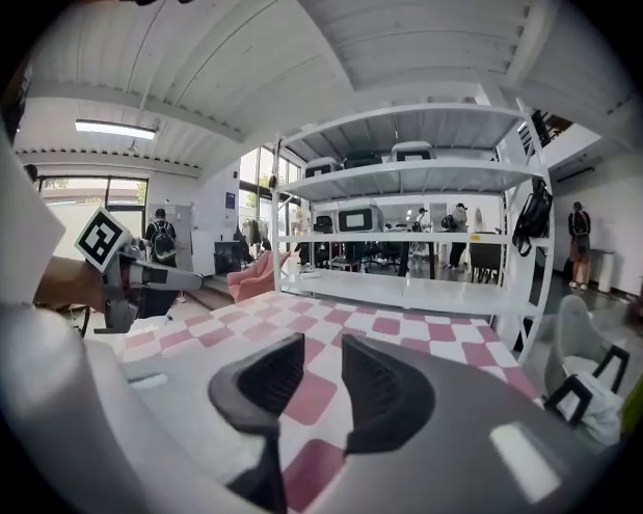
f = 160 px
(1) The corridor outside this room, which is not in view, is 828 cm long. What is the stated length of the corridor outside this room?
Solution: 828 cm
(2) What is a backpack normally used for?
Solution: It is used for carrying belongings on one's back.
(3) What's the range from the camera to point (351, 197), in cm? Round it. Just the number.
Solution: 156
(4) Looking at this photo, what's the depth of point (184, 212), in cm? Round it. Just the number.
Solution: 271
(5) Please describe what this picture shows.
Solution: The picture shows a wide-angle view past two dark gripper jaws towards a table with a checked covering, with a white shelving unit and several people in the room behind it.
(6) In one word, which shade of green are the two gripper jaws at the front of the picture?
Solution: Black
